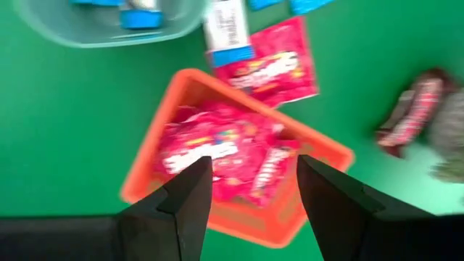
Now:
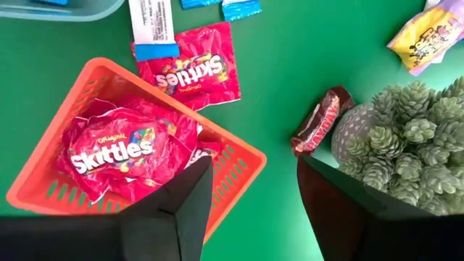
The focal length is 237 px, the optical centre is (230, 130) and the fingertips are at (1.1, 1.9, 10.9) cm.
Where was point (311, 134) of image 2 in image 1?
[403, 125]
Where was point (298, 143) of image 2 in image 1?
[383, 137]
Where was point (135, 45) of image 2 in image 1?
[212, 52]
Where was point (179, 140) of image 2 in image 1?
[257, 139]
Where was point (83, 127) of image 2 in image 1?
[174, 133]
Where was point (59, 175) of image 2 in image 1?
[156, 176]
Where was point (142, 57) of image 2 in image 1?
[219, 63]
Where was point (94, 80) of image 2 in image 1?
[182, 89]
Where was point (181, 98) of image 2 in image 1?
[257, 99]
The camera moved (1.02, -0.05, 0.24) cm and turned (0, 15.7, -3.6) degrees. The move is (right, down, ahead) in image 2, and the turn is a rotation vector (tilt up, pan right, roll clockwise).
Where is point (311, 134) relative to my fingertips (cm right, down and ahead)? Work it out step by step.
Match in image 1: (403, 125)
Lens distortion: small
Without the rotation = (403, 125) rotated by (0, -15.7, 3.6) degrees = (318, 133)
Shift in x = 318 - 311 = 7 px, too small to triangulate
Estimated depth: about 26.3 cm
Right of the camera = (x - centre x) * depth / focal length = (311 - 230) * 26.3 / 237 = 9.0 cm
Down from the camera = (y - centre y) * depth / focal length = (134 - 130) * 26.3 / 237 = 0.4 cm
Offset = (right, down, depth) - fingertips = (9.0, 0.4, 26.3) - (1.1, 1.9, 10.9) = (7.9, -1.5, 15.4) cm
Between the fingers? no
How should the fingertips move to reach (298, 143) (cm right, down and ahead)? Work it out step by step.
Match in image 1: (383, 137)
Lens distortion: small
Without the rotation = (383, 137) rotated by (0, -15.7, 3.6) degrees = (303, 143)
Shift in x = 303 - 298 = 5 px, too small to triangulate
Estimated depth: about 26.7 cm
Right of the camera = (x - centre x) * depth / focal length = (298 - 230) * 26.7 / 237 = 7.7 cm
Down from the camera = (y - centre y) * depth / focal length = (143 - 130) * 26.7 / 237 = 1.5 cm
Offset = (right, down, depth) - fingertips = (7.7, 1.5, 26.7) - (1.1, 1.9, 10.9) = (6.6, -0.4, 15.8) cm
Between the fingers? no
